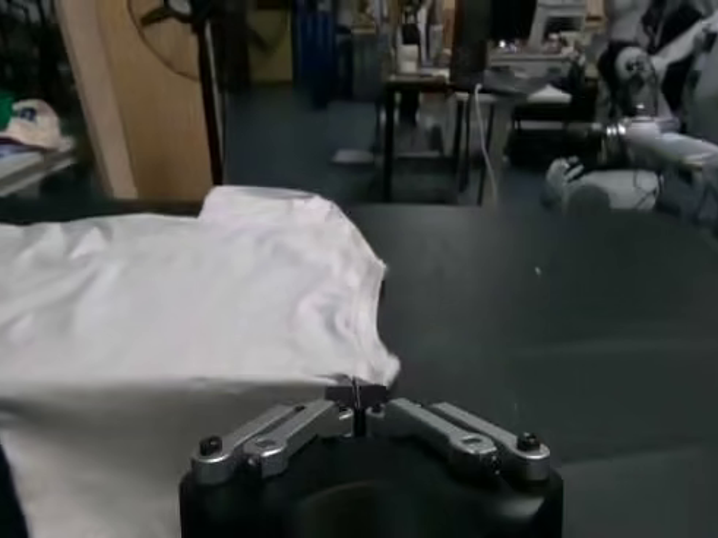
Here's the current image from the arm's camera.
Which is nearer to the camera, would you say: point <626, 505> or point <318, 165>? Closer: point <626, 505>
Estimate how far point <626, 505> lies from point <500, 139> in the physical scene. Measure in meters. Roughly 1.58 metres in a straight line.
From the camera's point of view, which is nearer: point <598, 389> or point <373, 54>? The nearer one is point <598, 389>.
Is point <584, 65> farther from the camera than point <531, 47>? (Y/N) N.
what is distance of point <500, 139> to the camera
Measure in meters. The depth is 1.71 metres.
Estimate the real-world distance between point <318, 165> and point <598, 389>. Measure in meters. Looks like 3.37 metres.
